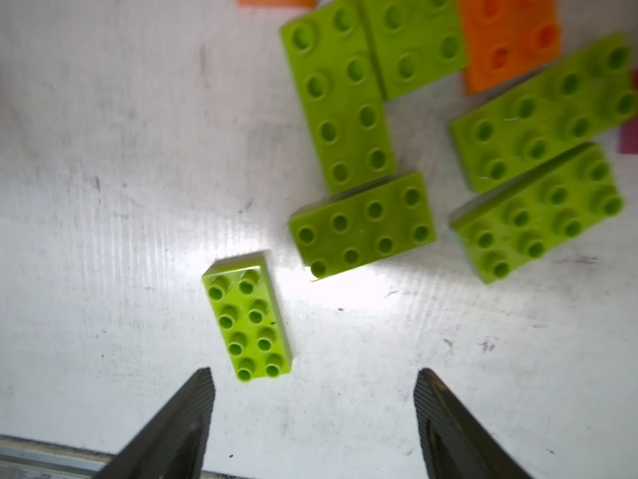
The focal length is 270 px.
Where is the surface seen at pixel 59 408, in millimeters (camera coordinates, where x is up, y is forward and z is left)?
(-100, 165, 164)

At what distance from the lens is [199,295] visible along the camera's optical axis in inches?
5.65

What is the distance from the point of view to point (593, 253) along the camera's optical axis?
5.60 inches

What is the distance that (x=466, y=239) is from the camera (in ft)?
0.416

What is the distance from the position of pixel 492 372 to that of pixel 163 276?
0.637 feet

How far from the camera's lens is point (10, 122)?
0.116m

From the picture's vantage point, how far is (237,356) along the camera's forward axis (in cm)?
14.1

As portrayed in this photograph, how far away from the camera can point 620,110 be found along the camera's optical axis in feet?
0.356

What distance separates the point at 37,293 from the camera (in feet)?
0.463

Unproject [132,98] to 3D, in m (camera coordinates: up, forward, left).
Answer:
(0.058, 0.115, 0.083)

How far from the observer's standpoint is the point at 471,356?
0.159 m

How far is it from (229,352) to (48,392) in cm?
12.6

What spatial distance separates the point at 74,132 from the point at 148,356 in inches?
4.57

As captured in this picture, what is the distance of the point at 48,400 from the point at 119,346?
6.5 centimetres

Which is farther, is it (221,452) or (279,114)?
(221,452)

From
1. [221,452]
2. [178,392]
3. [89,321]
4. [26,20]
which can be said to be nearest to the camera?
[178,392]

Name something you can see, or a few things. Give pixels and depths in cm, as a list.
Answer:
- table (50, 208): 12.8 cm

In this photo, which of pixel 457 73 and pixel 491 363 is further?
pixel 491 363
